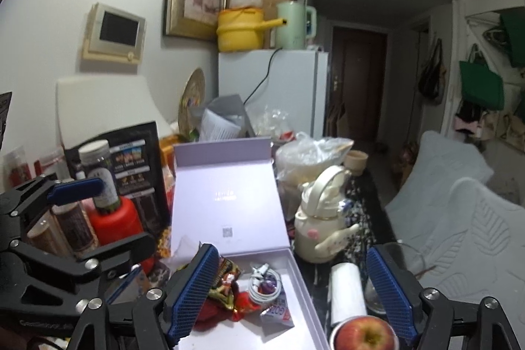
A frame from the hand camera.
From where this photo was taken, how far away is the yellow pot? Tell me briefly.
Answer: Approximately 82.0 cm.
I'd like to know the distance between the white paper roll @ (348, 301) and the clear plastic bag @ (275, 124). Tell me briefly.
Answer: My estimate is 60.3 cm.
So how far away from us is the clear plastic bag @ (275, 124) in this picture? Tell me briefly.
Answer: Somewhere near 76.3 cm.
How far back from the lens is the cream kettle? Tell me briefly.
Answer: I'd say 39.7 cm.
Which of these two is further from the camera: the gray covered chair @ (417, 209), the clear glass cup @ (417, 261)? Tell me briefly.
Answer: The gray covered chair is deeper.
